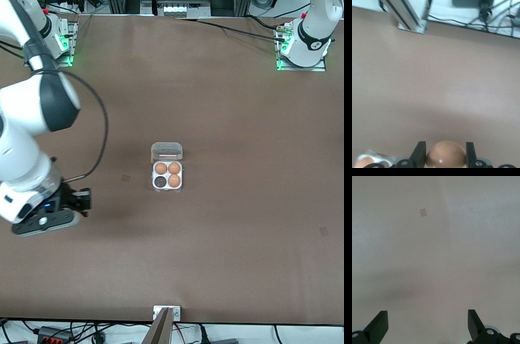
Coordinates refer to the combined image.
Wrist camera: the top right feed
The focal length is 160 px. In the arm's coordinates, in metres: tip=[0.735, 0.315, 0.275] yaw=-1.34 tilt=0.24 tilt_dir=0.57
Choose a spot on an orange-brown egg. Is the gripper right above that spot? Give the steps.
Orange-brown egg: pixel (446, 162)
Going straight down, the gripper lands at: (446, 151)
Error right in the picture ≈ 0.003 m
Error up in the picture ≈ -0.007 m
Picture right, in the arm's axes = (cos(yaw), sin(yaw)) = (cos(-1.34), sin(-1.34)) = (0.229, -0.973)
Picture up, in the arm's axes = (-sin(yaw), cos(yaw)) = (0.973, 0.229)
Move = error right · picture right + error up · picture up = 0.003 · (0.229, -0.973) + (-0.007) · (0.973, 0.229) = (-0.006, -0.005) m
Target = tip + move = (0.735, 0.315) + (-0.006, -0.005) = (0.729, 0.310) m
Length of the move = √((-0.006)² + (-0.005)²) = 0.008 m
Lined up (within 0.02 m)? 0.008 < 0.02, so yes
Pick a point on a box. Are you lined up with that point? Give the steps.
Box: pixel (367, 160)
Going straight down, the gripper lands at: (446, 151)
Error right in the picture ≈ -0.244 m
Error up in the picture ≈ -0.082 m
Picture right, in the arm's axes = (cos(yaw), sin(yaw)) = (cos(-1.34), sin(-1.34)) = (0.229, -0.973)
Picture up, in the arm's axes = (-sin(yaw), cos(yaw)) = (0.973, 0.229)
Move = error right · picture right + error up · picture up = -0.244 · (0.229, -0.973) + (-0.082) · (0.973, 0.229) = (-0.136, 0.219) m
Target = tip + move = (0.735, 0.315) + (-0.136, 0.219) = (0.599, 0.534) m
Length of the move = √((-0.136)² + 0.219²) = 0.258 m
Lined up (within 0.02 m)? 0.258 ≥ 0.02, so no
